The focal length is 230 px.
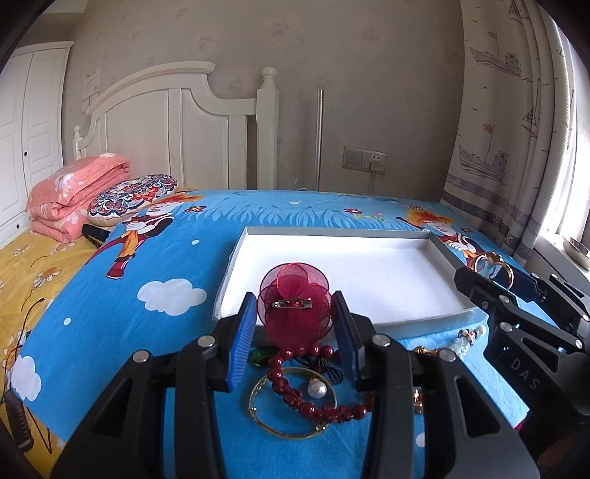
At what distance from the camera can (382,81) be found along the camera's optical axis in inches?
25.84

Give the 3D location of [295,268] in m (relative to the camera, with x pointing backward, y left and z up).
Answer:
(-0.121, 0.000, -0.014)

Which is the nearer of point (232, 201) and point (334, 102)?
point (232, 201)

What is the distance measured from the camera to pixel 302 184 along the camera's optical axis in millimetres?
907

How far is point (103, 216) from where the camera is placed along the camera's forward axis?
52.5 cm

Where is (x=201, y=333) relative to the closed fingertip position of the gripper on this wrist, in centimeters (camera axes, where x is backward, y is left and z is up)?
(-5.4, 8.4, -4.8)

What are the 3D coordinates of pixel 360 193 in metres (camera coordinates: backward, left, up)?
(-0.882, -0.266, 0.201)

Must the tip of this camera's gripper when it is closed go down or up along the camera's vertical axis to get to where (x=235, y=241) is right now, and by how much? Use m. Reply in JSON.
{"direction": "up", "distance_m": 0.037}

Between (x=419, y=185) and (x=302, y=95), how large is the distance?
1.932 ft

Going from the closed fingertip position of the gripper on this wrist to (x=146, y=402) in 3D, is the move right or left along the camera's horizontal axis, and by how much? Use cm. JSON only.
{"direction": "left", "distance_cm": 4.2}

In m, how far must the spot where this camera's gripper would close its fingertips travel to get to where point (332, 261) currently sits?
0.167

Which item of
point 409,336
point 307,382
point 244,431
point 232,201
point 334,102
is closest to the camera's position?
point 244,431

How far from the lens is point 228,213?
1.406 ft

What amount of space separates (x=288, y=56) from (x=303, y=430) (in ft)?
3.330

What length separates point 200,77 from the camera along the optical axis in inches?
27.91

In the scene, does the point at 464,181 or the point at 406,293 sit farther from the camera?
the point at 464,181

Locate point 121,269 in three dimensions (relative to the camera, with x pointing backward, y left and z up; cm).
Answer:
(-25.2, 24.3, -3.7)

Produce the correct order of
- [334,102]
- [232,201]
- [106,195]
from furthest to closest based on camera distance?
[334,102], [106,195], [232,201]

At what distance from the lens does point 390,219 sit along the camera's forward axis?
44.2 cm

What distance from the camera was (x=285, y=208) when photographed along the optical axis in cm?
45.9

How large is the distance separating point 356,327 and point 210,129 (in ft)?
3.152

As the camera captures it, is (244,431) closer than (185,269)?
Yes

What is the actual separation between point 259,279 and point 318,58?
2.812ft

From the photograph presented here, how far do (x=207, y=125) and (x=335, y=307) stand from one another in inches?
37.51

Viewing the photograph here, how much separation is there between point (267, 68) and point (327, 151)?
1.345ft

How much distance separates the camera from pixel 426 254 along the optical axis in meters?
0.313

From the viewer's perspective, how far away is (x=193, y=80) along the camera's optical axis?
71.7cm
